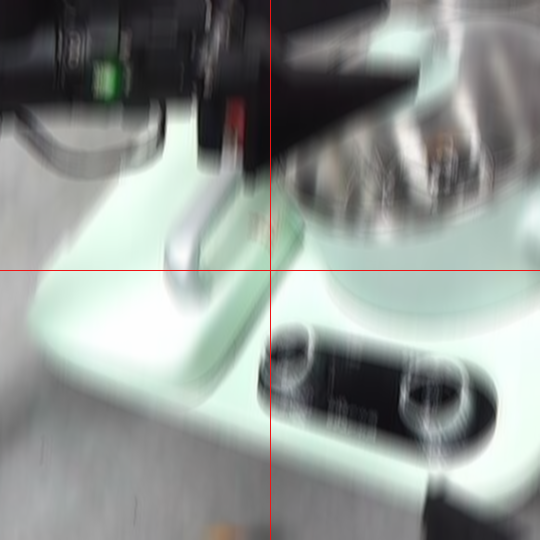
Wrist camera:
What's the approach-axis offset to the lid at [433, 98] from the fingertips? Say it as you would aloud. ten inches
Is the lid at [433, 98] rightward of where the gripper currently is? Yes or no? yes
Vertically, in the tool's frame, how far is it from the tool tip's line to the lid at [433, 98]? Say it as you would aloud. up: two inches
